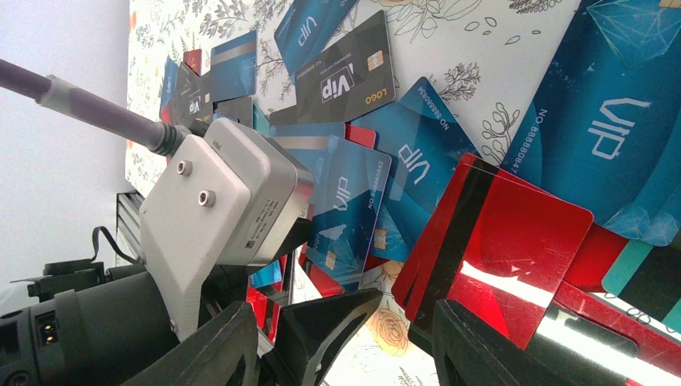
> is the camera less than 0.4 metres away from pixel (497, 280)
yes
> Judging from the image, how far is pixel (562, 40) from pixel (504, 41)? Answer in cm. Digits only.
2.3
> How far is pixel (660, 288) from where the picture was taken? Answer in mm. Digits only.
111
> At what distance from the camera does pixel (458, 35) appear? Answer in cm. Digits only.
16.1
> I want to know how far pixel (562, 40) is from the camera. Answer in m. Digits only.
0.129
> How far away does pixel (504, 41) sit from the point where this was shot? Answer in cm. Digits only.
14.6
